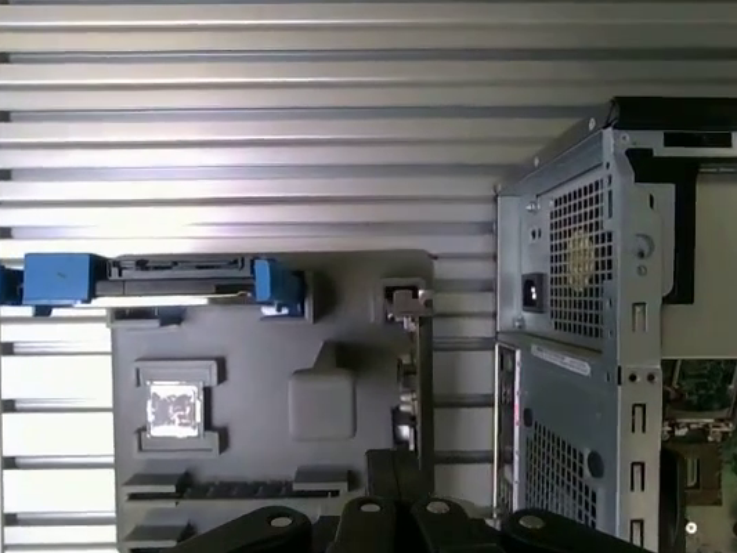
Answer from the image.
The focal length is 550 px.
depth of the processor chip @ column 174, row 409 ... 348 millimetres
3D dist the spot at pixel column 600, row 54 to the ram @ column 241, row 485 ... 379 millimetres
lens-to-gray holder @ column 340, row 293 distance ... 365 millimetres
